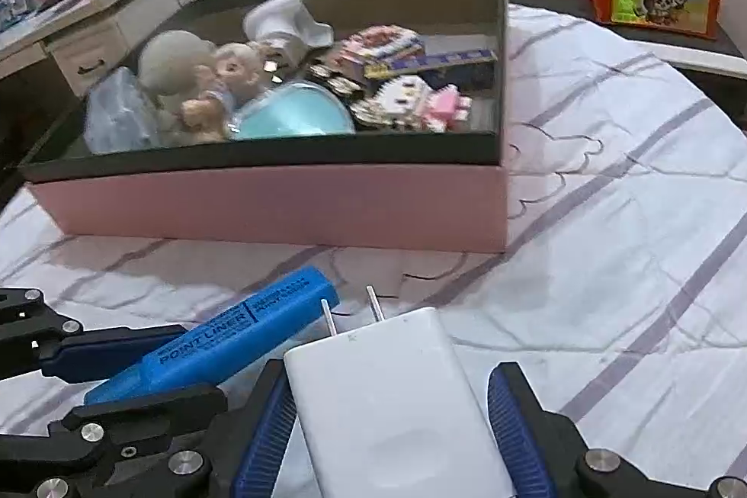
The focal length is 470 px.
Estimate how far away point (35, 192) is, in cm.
23.1
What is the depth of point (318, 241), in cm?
20.7
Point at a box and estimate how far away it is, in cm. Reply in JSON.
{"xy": [667, 2], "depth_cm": 85.0}
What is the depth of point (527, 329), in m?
0.17
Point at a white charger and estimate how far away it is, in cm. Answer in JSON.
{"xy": [405, 457], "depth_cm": 9.0}
